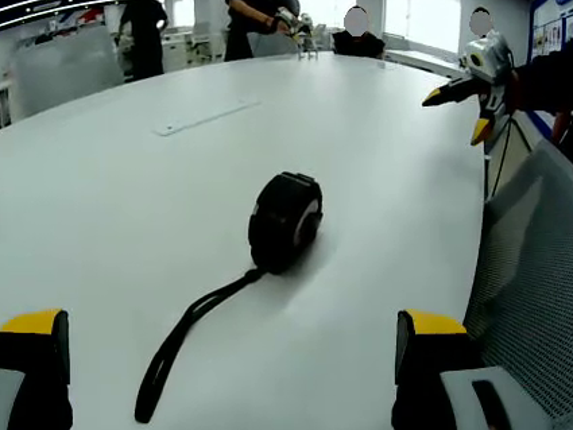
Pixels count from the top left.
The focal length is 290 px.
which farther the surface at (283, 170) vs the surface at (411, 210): the surface at (283, 170)
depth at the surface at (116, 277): 25.3 cm
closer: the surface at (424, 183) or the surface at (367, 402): the surface at (367, 402)
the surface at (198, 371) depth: 19.5 cm
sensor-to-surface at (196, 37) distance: 439.6 cm
